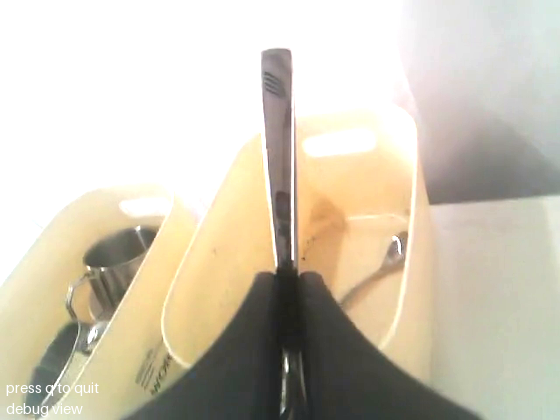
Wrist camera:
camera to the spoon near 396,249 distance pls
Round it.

It's roughly 0.47 m from the lens.

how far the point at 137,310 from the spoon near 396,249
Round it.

Around 0.27 m, point to point.

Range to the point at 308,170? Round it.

It's 0.48 m away.

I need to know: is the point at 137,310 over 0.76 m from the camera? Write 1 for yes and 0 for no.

0

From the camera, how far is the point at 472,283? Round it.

About 0.41 m from the camera.

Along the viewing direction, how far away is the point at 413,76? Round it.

It's roughly 0.44 m from the lens.

